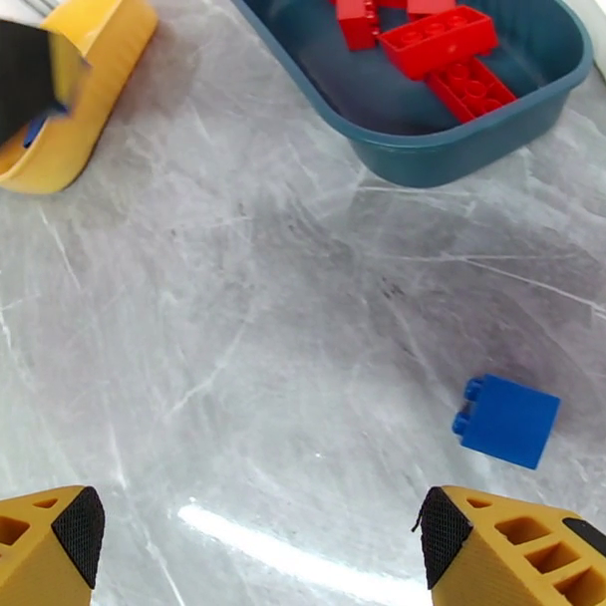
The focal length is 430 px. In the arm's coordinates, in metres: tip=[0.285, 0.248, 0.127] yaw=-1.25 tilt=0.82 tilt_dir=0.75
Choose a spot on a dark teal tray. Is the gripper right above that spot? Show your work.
Dark teal tray: at (409, 140)
Spot straight below the gripper: (361, 458)
Gap right in the image ≈ 0.041 m
Gap up in the image ≈ 0.124 m
Image right, in the arm's axes = (cos(yaw), sin(yaw)) = (cos(-1.25), sin(-1.25)) = (0.315, -0.949)
Image up, in the arm's axes = (-sin(yaw), cos(yaw)) = (0.949, 0.315)
Move = gap right * image right + gap up * image up = 0.041 * (0.315, -0.949) + 0.124 * (0.949, 0.315) = (0.131, 0.000) m
Goal = tip + move = (0.285, 0.248) + (0.131, 0.000) = (0.416, 0.248) m
Length of the move = sqrt(0.131^2 + 0.000^2) = 0.131 m
Lined up (within 0.02 m)? 0.131 >= 0.02, so no
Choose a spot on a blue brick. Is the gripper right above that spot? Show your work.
Blue brick: at (505, 422)
Spot straight below the gripper: (361, 458)
Gap right in the image ≈ 0.069 m
Gap up in the image ≈ 0.014 m
Image right, in the arm's axes = (cos(yaw), sin(yaw)) = (cos(-1.25), sin(-1.25)) = (0.315, -0.949)
Image up, in the arm's axes = (-sin(yaw), cos(yaw)) = (0.949, 0.315)
Move = gap right * image right + gap up * image up = 0.069 * (0.315, -0.949) + 0.014 * (0.949, 0.315) = (0.035, -0.061) m
Goal = tip + move = (0.285, 0.248) + (0.035, -0.061) = (0.320, 0.187) m
Length of the move = sqrt(0.035^2 + (-0.061)^2) = 0.070 m
Lined up (within 0.02 m)? 0.070 >= 0.02, so no
